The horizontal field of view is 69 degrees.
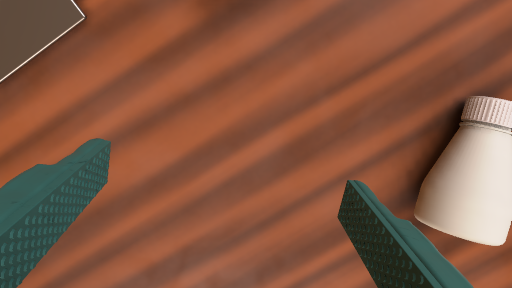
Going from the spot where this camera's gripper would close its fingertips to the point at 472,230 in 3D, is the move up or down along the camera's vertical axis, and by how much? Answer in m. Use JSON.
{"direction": "down", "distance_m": 0.032}

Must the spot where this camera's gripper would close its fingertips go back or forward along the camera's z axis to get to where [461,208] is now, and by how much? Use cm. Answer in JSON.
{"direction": "forward", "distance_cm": 2.3}

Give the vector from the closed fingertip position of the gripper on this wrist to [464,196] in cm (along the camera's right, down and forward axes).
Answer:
(14.2, 1.2, 2.2)

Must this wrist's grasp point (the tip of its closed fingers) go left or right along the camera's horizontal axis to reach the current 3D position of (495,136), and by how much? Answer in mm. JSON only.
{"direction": "right", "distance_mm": 164}

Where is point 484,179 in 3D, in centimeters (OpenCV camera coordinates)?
(13.9, 2.2, 22.8)

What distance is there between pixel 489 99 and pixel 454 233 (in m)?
0.087

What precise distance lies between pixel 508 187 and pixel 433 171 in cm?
4.3

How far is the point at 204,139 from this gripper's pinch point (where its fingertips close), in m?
0.062

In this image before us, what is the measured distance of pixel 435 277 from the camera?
12.5 centimetres

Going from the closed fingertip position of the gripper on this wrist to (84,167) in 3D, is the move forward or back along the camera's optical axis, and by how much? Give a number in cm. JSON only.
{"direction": "back", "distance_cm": 4.5}

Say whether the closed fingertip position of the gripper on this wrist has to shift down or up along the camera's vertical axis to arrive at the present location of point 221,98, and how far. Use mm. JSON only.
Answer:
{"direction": "up", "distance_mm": 51}

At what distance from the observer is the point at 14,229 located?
0.359ft

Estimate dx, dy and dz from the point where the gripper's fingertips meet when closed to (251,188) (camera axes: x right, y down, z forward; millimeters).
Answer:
(11, 12, 66)

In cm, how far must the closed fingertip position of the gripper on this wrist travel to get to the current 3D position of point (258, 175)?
6.5

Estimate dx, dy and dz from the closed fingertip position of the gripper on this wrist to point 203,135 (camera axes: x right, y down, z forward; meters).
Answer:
(-0.022, -0.026, 0.053)

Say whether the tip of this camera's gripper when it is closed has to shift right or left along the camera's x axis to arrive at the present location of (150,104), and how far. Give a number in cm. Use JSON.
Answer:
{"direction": "left", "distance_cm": 5.6}

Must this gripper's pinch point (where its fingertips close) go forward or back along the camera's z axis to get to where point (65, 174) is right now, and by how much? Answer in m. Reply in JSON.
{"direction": "back", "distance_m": 0.059}

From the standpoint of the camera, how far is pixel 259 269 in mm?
291

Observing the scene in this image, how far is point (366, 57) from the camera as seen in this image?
251mm

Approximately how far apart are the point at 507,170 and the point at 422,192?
51 millimetres
